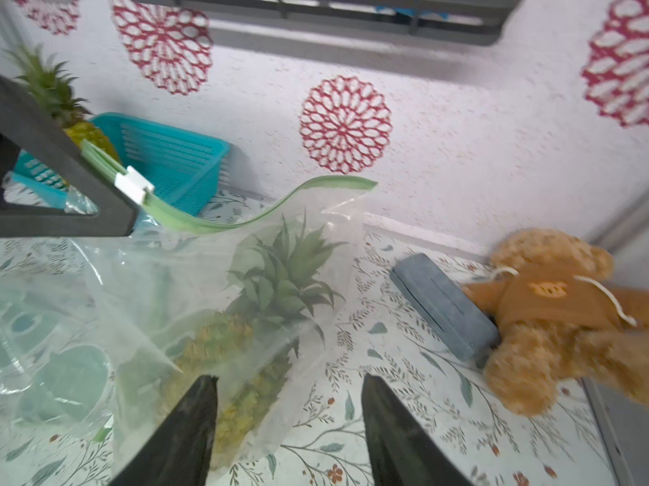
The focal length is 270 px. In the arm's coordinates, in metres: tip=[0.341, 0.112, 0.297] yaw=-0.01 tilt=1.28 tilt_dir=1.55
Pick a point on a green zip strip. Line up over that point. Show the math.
Green zip strip: at (169, 216)
Going straight down, the gripper lands: below the picture
Error right in the picture ≈ -0.067 m
Error up in the picture ≈ 0.079 m
Picture right, in the arm's axes = (cos(yaw), sin(yaw)) = (cos(-0.01), sin(-0.01)) = (1.000, -0.010)
Picture up, in the arm's axes = (-sin(yaw), cos(yaw)) = (0.010, 1.000)
Move = error right × picture right + error up × picture up = -0.067 × (1.000, -0.010) + 0.079 × (0.010, 1.000) = (-0.066, 0.080) m
Target = tip + move = (0.341, 0.112) + (-0.066, 0.080) = (0.275, 0.192) m
Length of the move = √((-0.066)² + 0.080²) = 0.104 m
Lined up before moving (within 0.02 m)? 0.104 ≥ 0.02, so no
